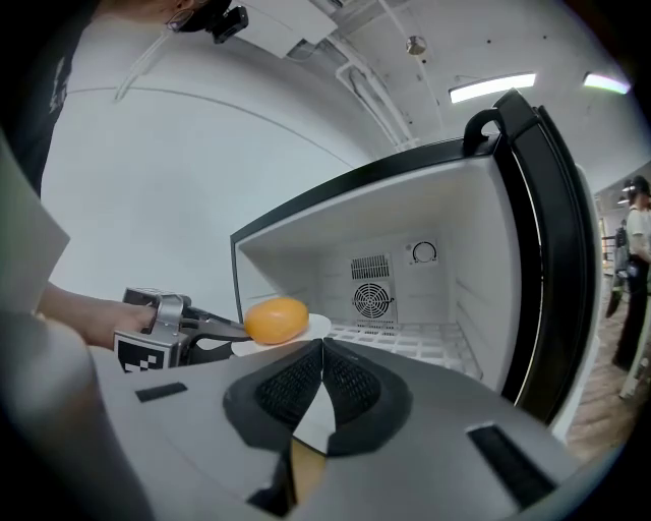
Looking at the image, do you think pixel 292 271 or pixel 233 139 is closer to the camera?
pixel 292 271

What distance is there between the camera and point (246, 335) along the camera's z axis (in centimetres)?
19.2

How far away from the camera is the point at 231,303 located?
539 mm

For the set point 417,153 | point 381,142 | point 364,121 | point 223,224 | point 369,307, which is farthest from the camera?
point 381,142

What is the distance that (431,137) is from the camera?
2.167 metres

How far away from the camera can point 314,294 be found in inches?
16.41

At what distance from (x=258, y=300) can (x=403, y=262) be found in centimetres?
30.3

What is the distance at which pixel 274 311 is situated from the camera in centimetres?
18.6

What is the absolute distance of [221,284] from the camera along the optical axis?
1.712 feet

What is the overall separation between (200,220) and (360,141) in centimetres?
209.3

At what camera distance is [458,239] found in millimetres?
177

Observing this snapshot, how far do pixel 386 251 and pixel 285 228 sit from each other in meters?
0.214

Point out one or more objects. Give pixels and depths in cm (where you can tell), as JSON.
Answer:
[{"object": "wire shelf", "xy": [407, 340]}, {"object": "open door", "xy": [555, 253]}, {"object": "fruit", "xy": [277, 317], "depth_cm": 18.2}]

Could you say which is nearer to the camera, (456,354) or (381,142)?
(456,354)

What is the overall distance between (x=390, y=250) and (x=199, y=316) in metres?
0.345

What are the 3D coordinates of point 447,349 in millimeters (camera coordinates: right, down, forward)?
(158, 116, 153)

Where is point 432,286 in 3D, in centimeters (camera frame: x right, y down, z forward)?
(20.4, 4.9, 25.7)

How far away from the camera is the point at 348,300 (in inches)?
14.19
